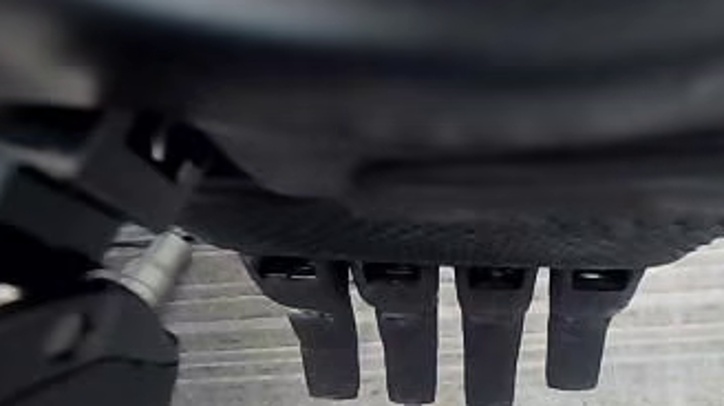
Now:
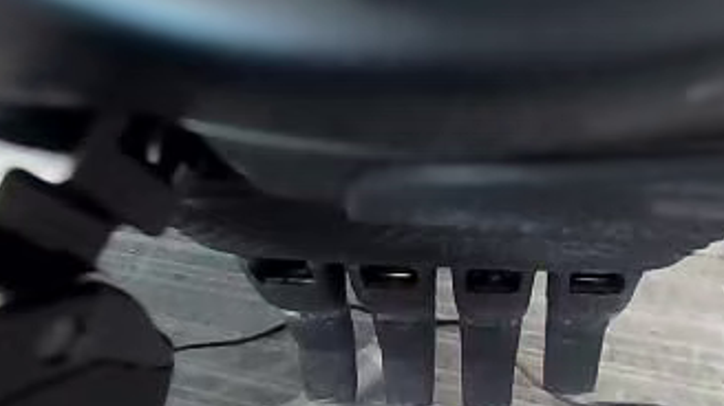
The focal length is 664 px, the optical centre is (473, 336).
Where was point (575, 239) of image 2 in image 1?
on the gripper
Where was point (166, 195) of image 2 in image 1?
on the gripper
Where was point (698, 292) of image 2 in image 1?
hidden
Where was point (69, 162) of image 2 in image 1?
on the gripper
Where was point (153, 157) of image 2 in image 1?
on the gripper
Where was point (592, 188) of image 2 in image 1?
on the gripper
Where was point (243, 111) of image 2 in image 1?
on the gripper
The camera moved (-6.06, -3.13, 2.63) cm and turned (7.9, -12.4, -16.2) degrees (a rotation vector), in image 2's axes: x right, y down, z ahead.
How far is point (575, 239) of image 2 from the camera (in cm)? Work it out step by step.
Match in image 1: it moves with the camera, so can't triangulate
Estimated depth ≈ 8.9 cm
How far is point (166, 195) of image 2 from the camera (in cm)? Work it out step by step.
Match in image 1: it moves with the camera, so can't triangulate
Estimated depth ≈ 7.5 cm
